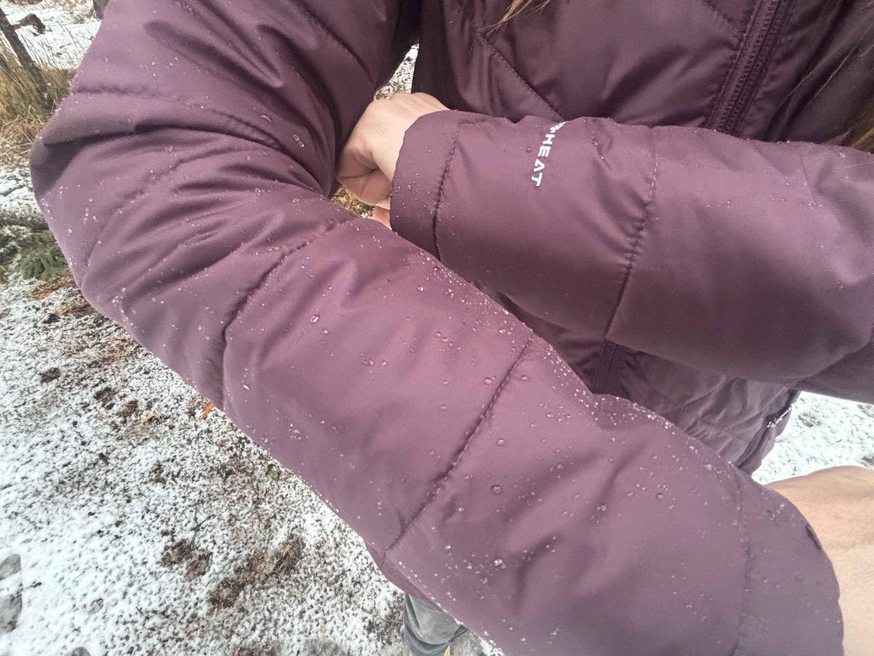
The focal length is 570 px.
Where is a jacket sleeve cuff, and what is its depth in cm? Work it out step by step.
Pixel: (425, 176)
Endpoints: (409, 241), (442, 111)
Apparent span = √((442 - 409)² + (241 - 111)²) = 134 px
True span ≈ 10.5 cm
Depth = focal length × true span / apparent span = 570 × 10.5 / 134 = 44.7 cm
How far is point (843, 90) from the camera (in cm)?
41.6
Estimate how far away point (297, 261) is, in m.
0.38
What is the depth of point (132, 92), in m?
0.39
